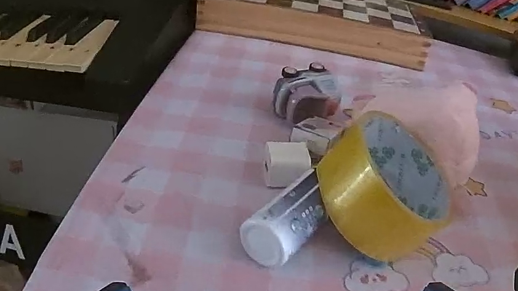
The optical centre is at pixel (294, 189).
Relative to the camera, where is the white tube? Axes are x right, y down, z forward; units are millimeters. 6, 23, 260
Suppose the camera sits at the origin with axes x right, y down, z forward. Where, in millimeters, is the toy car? 27, -74, 378
